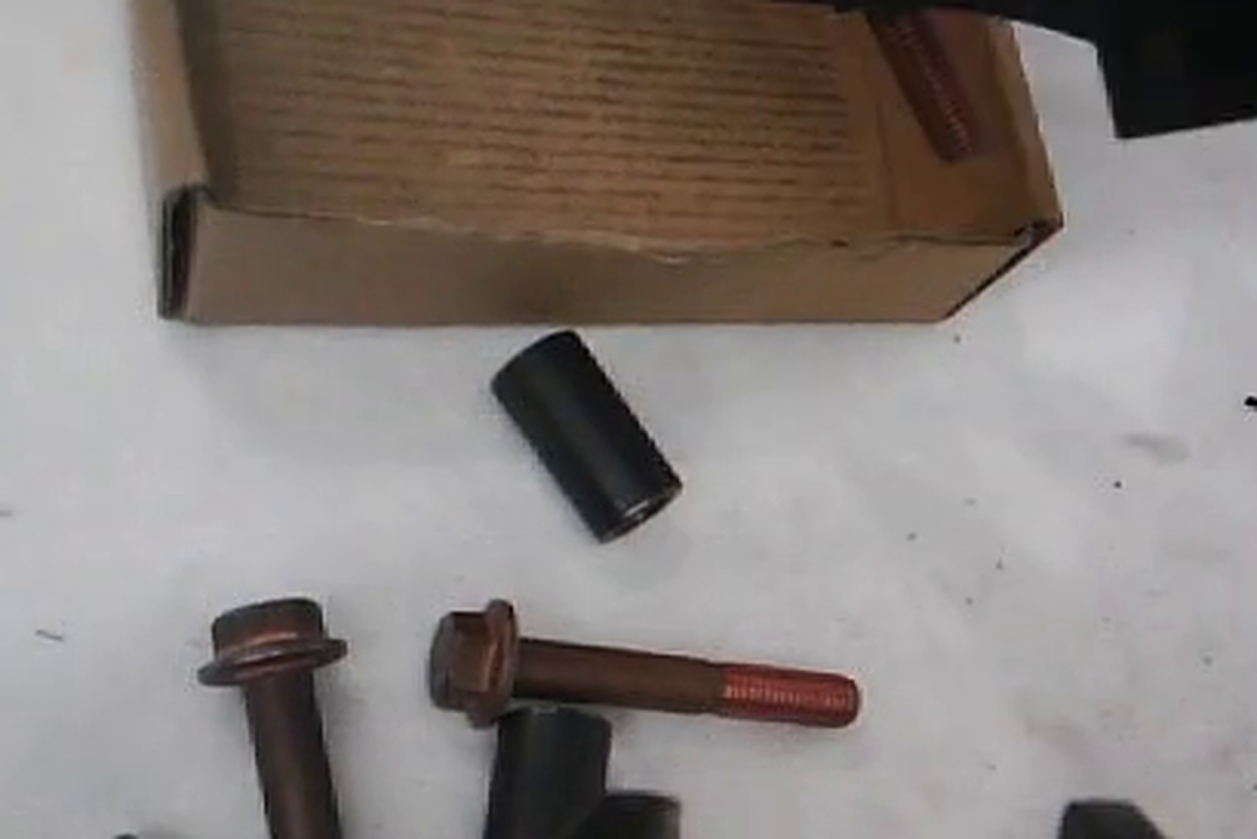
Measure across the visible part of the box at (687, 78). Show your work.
True size ≈ 15.4 cm
Edge pixels: (142, 78), (1021, 78)
Size in pixels = 1021 − 142 = 879 px
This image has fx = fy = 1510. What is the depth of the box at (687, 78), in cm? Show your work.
Depth = focal length × true size / size in pixels = 1510 × 15.4 / 879 = 26.5 cm
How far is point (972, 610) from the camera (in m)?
0.294
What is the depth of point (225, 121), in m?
0.261
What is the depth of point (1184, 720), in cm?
30.7
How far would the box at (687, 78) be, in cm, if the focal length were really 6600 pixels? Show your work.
Depth = focal length × true size / size in pixels = 6600 × 15.4 / 879 = 115.6 cm
